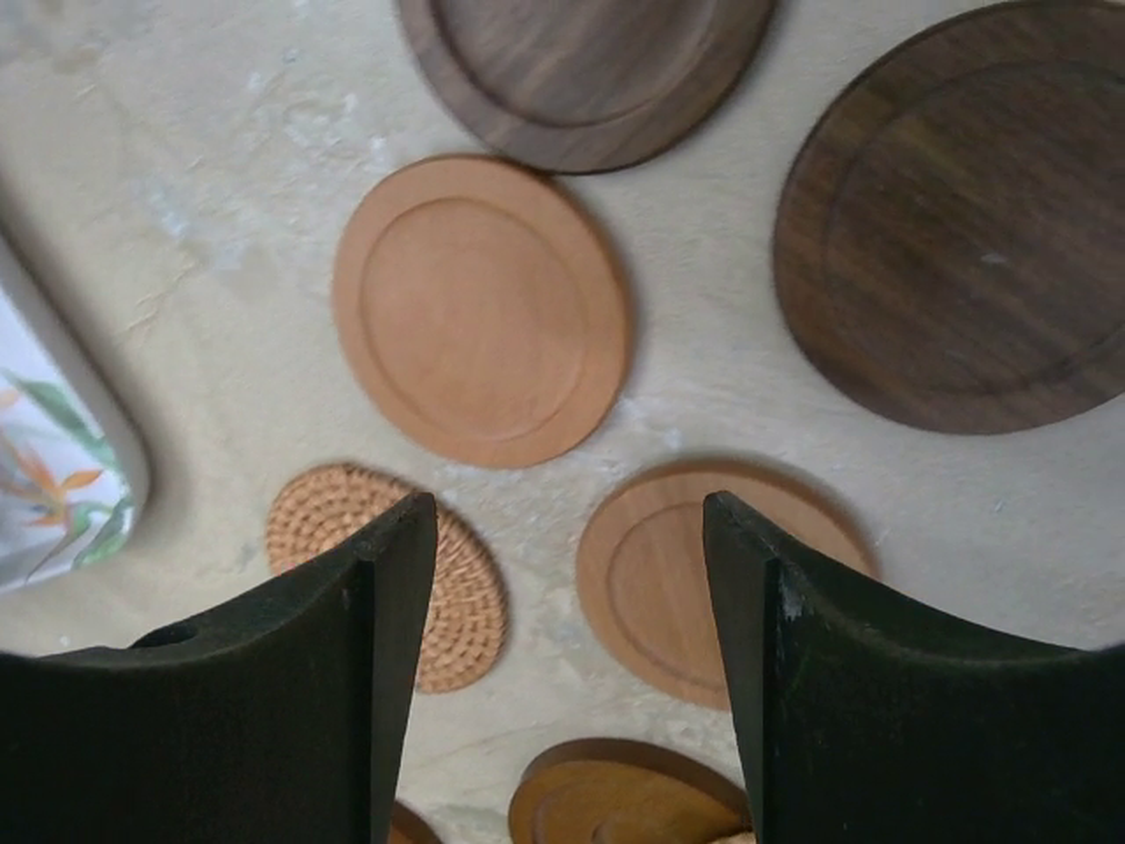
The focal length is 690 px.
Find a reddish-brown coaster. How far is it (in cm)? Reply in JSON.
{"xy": [482, 299], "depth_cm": 18.9}
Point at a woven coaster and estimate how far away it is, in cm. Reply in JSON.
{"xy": [326, 502], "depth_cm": 24.2}
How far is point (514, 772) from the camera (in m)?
0.284
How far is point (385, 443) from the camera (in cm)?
22.9
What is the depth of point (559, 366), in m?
0.190
